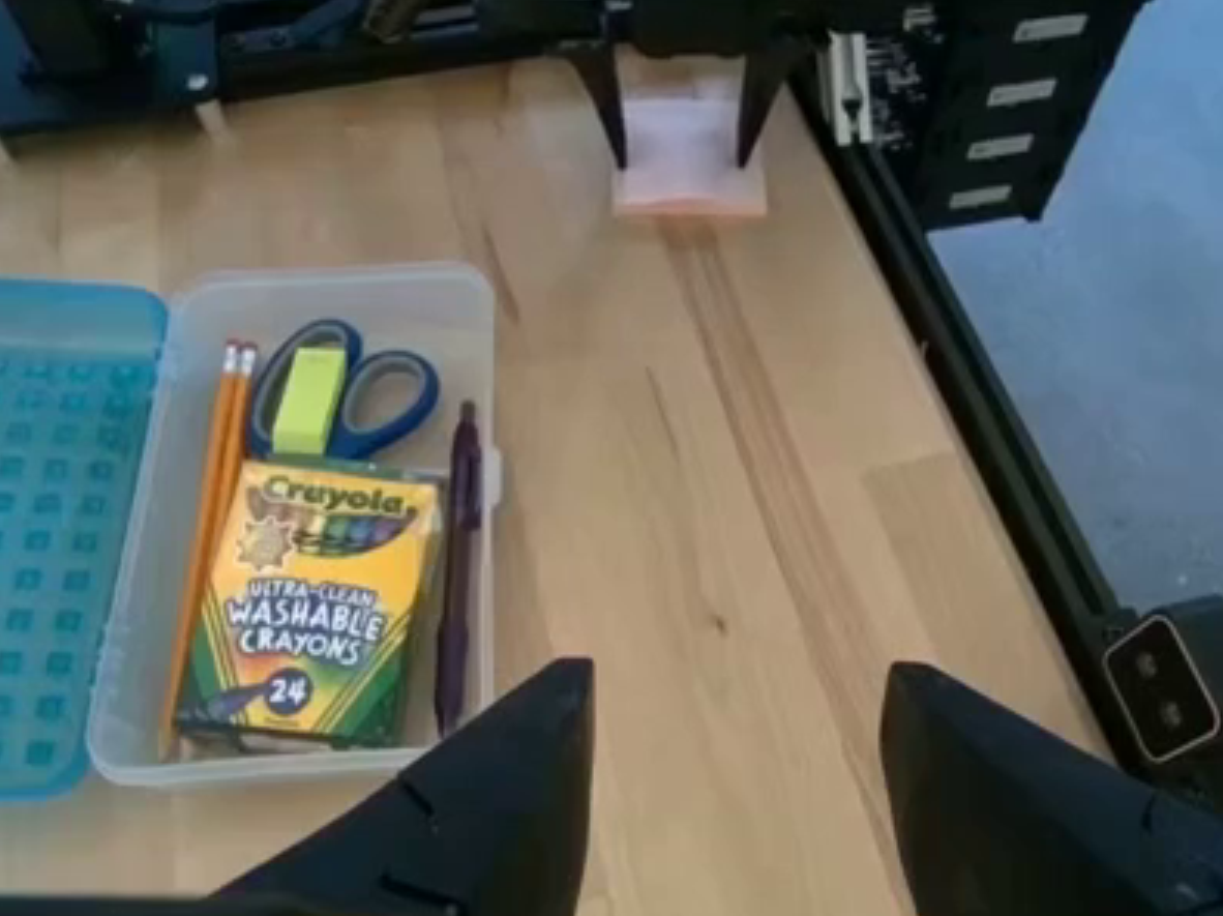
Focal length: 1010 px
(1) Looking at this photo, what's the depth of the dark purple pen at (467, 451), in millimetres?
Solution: 397 mm
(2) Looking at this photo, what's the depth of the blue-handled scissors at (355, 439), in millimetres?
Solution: 411 mm
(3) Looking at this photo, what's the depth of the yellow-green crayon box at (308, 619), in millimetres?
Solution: 344 mm
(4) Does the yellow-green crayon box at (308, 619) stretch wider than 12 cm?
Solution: no
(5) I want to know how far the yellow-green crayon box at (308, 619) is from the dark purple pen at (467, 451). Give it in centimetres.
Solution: 9.3 cm
